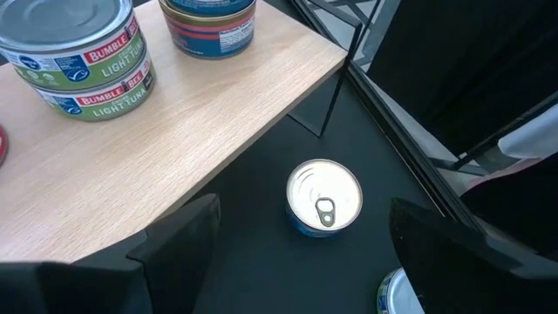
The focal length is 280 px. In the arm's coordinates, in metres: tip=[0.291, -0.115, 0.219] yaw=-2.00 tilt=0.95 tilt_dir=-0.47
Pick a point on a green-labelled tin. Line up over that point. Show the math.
Green-labelled tin: pixel (98, 104)
Where the gripper would land: (277, 294)
Offset right in the image ≈ -0.135 m
Offset up in the image ≈ 0.095 m
Image right, in the arm's axes = (cos(yaw), sin(yaw)) = (cos(-2.00), sin(-2.00)) = (-0.416, -0.909)
Image up, in the arm's axes = (-sin(yaw), cos(yaw)) = (0.909, -0.416)
Move = offset right × image right + offset up × image up = -0.135 × (-0.416, -0.909) + 0.095 × (0.909, -0.416) = (0.143, 0.083) m
Goal = tip + move = (0.291, -0.115) + (0.143, 0.083) = (0.434, -0.032) m
Length of the move = √(0.143² + 0.083²) = 0.165 m
Lined up before moving (within 0.02 m)? 0.165 ≥ 0.02, so no
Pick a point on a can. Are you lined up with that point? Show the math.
Can: pixel (324, 192)
Where the gripper would land: (277, 294)
Offset right in the image ≈ 0.049 m
Offset up in the image ≈ 0.099 m
Image right, in the arm's axes = (cos(yaw), sin(yaw)) = (cos(-2.00), sin(-2.00)) = (-0.416, -0.909)
Image up, in the arm's axes = (-sin(yaw), cos(yaw)) = (0.909, -0.416)
Move = offset right × image right + offset up × image up = 0.049 × (-0.416, -0.909) + 0.099 × (0.909, -0.416) = (0.070, -0.086) m
Goal = tip + move = (0.291, -0.115) + (0.070, -0.086) = (0.361, -0.201) m
Length of the move = √(0.070² + (-0.086)²) = 0.111 m
Lined up (within 0.02 m)? 0.111 ≥ 0.02, so no
